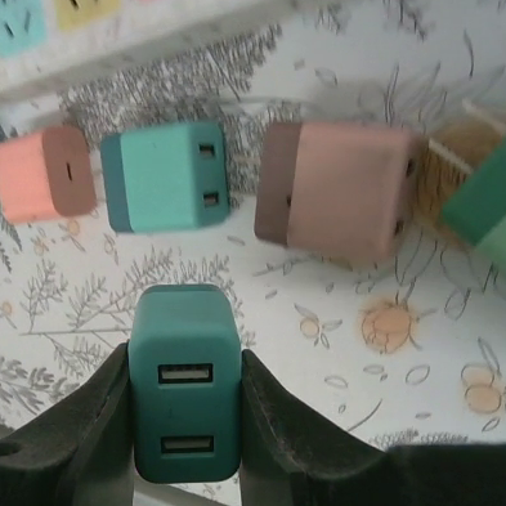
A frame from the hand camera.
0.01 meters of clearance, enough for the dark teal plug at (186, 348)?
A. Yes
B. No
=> B
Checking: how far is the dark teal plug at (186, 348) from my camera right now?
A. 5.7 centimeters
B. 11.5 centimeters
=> B
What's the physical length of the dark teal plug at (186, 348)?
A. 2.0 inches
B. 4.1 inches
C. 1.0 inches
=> A
